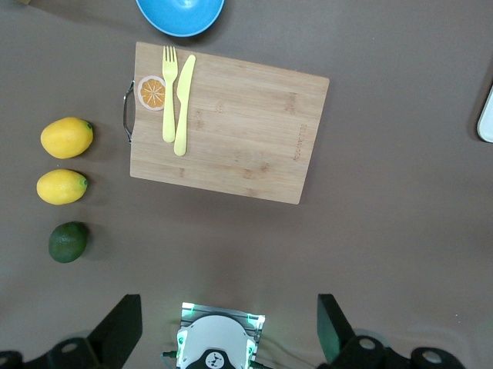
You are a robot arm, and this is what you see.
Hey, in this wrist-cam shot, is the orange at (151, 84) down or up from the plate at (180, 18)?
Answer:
Down
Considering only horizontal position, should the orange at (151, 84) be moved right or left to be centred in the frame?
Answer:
Right
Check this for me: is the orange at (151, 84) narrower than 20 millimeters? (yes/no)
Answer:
No
